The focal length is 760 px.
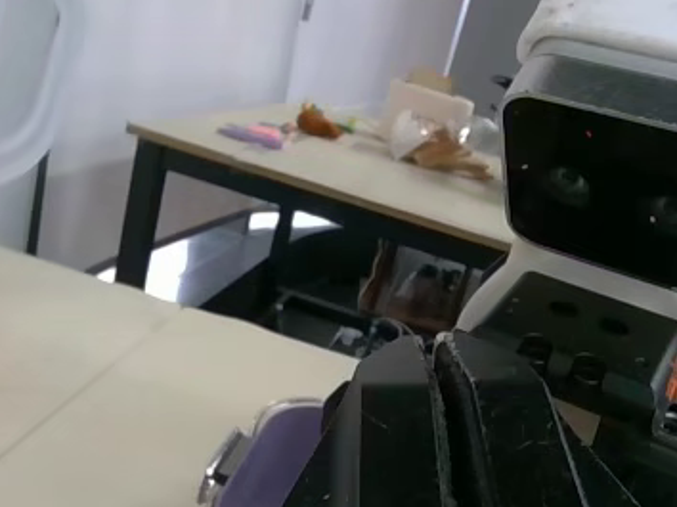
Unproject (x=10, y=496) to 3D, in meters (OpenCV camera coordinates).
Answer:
(-0.169, 0.125, 0.385)

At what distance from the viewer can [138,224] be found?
1.20m

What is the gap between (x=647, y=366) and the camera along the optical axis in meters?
0.13

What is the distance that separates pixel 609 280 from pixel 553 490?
89mm

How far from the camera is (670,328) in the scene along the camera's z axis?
139 mm

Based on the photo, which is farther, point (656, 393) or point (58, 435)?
point (58, 435)

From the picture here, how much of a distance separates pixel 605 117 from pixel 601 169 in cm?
1.1

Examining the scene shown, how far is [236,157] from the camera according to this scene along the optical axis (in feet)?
3.77

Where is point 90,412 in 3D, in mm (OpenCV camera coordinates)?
(-156, 101, 475)

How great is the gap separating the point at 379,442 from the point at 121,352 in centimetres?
52.1

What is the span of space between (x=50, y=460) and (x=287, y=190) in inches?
29.47

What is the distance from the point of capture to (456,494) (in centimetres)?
6.5

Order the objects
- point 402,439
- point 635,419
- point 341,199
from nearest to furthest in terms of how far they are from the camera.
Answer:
point 402,439 → point 635,419 → point 341,199

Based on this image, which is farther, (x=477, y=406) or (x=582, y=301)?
(x=582, y=301)

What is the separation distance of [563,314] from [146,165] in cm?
109.8

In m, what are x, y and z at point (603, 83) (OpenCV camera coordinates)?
(0.040, -0.026, 0.115)

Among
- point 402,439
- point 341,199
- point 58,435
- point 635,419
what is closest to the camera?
point 402,439

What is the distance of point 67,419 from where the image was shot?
0.46 m

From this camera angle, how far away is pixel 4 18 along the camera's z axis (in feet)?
1.53

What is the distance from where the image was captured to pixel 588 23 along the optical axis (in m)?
0.12

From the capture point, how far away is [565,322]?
0.460 feet
